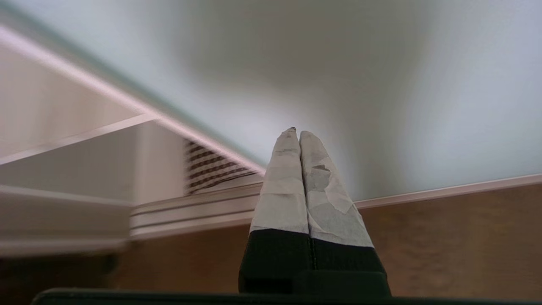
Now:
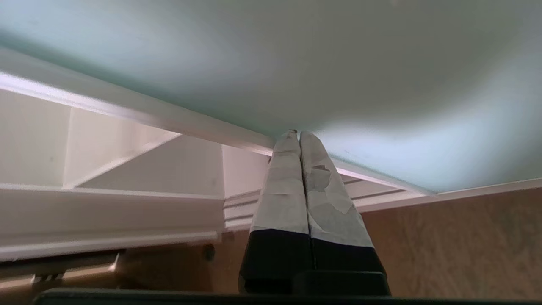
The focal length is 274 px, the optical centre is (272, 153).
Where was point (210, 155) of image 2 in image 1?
[126, 160]
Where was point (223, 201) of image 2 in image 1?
[132, 208]
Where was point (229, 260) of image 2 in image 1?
[132, 271]
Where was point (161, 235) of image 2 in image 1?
[58, 238]
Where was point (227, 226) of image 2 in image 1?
[133, 234]
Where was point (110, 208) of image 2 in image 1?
out of view
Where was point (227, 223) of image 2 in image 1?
[133, 231]
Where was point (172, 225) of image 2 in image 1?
[73, 227]
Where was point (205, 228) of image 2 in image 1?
[110, 234]
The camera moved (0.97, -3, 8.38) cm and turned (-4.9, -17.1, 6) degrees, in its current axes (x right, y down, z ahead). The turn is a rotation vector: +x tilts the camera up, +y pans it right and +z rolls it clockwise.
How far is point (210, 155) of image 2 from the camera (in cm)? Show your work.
Match in image 1: (126, 160)
Lens distortion: small
Without the rotation = (126, 160) rotated by (4.9, 17.1, -6) degrees = (219, 147)
Shift in x = 219 − 210 = 9 px, too small to triangulate
Depth by eye ≈ 91.6 cm
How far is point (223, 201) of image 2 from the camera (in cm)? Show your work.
Match in image 1: (132, 208)
Lens distortion: small
Without the rotation = (132, 208) rotated by (4.9, 17.1, -6) degrees = (229, 189)
Shift in y = 189 − 201 = -12 px
Pixels from centre = 189 − 153 = 36 px
Depth = (focal length × move down − pixels from centre × move ahead) / shift = (274 × (-3) − 36 × 8.38) / (-12) = (-822 − 301.68) / (-12) = -1123.68 / (-12) = 93.6 cm
